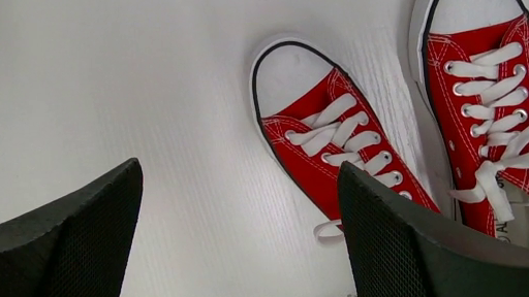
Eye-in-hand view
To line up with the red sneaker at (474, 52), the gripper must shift right.
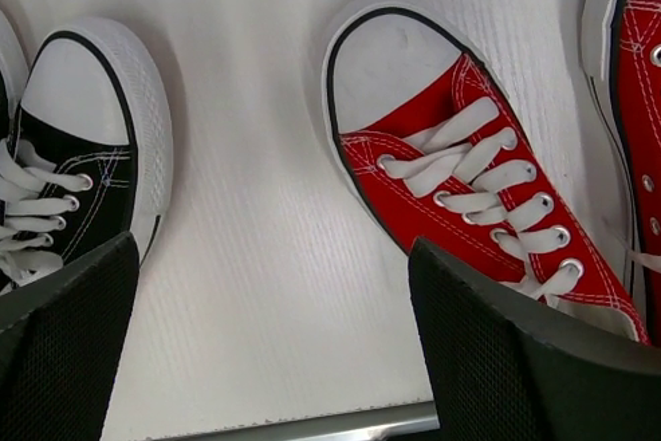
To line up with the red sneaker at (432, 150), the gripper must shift right.
